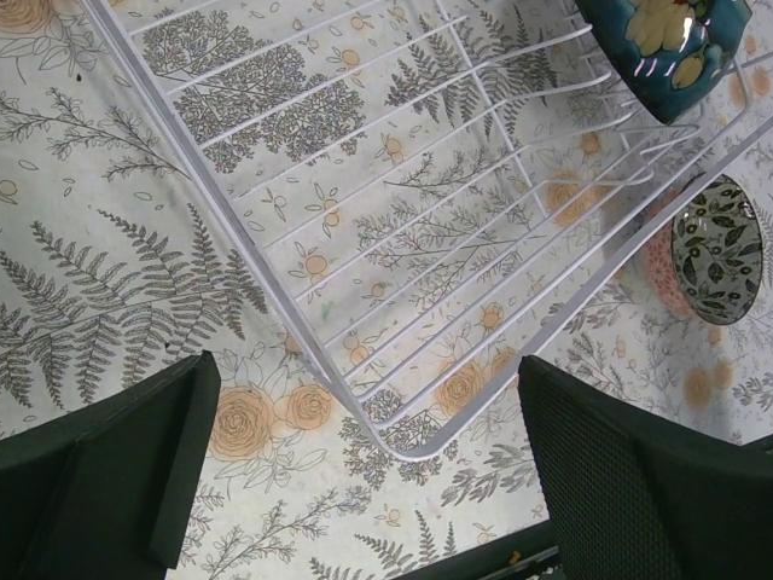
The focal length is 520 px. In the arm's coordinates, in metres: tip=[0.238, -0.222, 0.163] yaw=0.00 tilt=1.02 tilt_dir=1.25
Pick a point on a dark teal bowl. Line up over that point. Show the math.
Dark teal bowl: at (662, 48)
Going straight down, the gripper lands at: (317, 355)
Error right in the image ≈ 0.216 m
Error up in the image ≈ 0.173 m
Image right, in the arm's axes = (cos(yaw), sin(yaw)) = (cos(0.00), sin(0.00)) = (1.000, 0.000)
Image up, in the arm's axes = (-sin(yaw), cos(yaw)) = (0.000, 1.000)
Move = error right × image right + error up × image up = 0.216 × (1.000, 0.000) + 0.173 × (0.000, 1.000) = (0.216, 0.173) m
Goal = tip + move = (0.238, -0.222) + (0.216, 0.173) = (0.454, -0.049) m
Length of the move = √(0.216² + 0.173²) = 0.277 m
Lined up before the move (within 0.02 m)? 0.277 ≥ 0.02, so no
